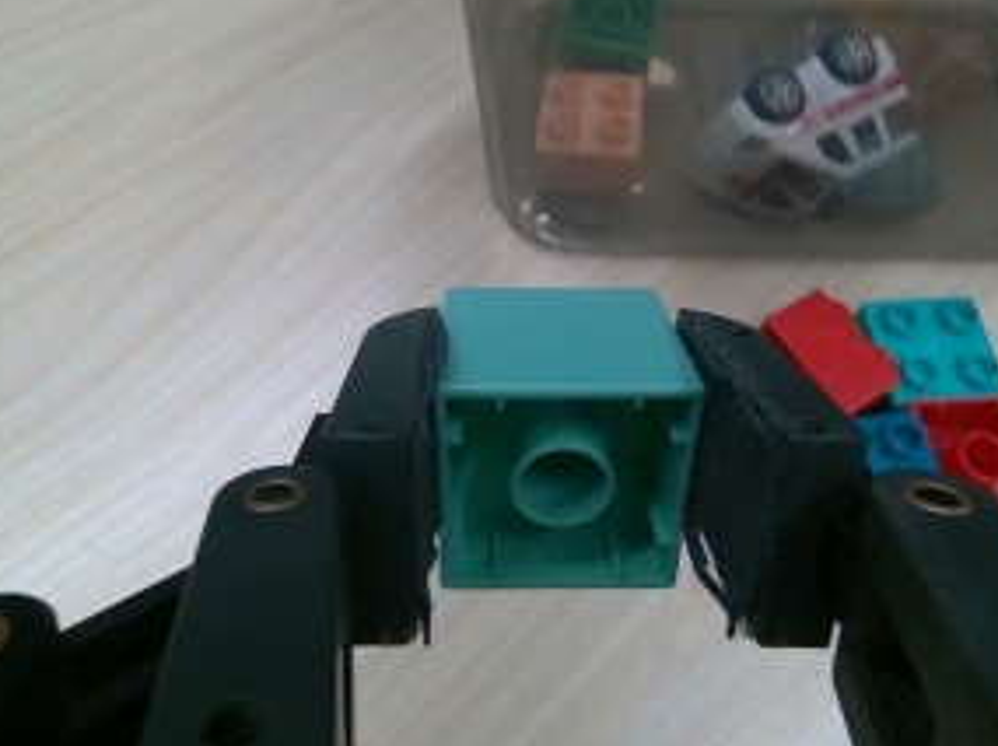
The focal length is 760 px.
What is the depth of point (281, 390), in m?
0.226
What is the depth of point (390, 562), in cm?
7.6
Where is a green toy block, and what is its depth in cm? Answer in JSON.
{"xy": [569, 387], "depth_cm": 9.2}
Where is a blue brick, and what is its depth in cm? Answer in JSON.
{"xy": [929, 330], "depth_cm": 20.9}
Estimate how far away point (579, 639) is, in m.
0.192
